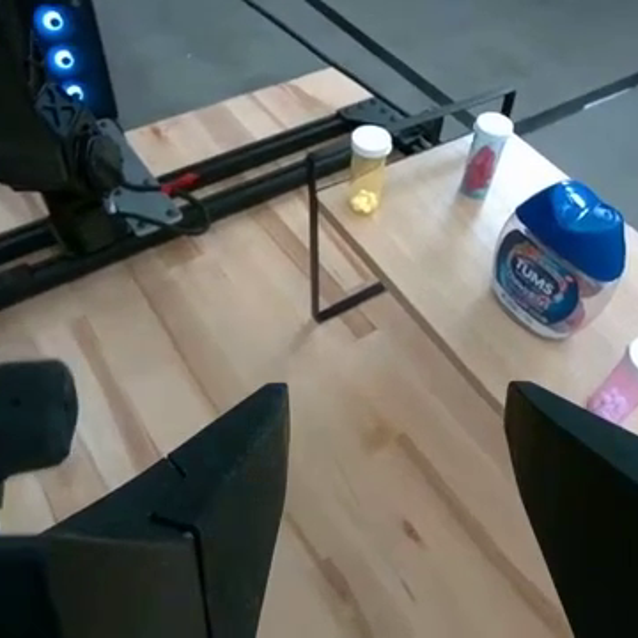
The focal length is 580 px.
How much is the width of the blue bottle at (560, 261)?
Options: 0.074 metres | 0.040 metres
0.074 metres
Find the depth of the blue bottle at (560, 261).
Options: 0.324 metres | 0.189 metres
0.324 metres
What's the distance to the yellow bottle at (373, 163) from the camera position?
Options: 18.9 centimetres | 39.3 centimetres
39.3 centimetres
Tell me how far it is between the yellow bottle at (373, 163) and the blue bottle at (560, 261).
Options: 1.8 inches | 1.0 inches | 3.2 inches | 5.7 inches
5.7 inches
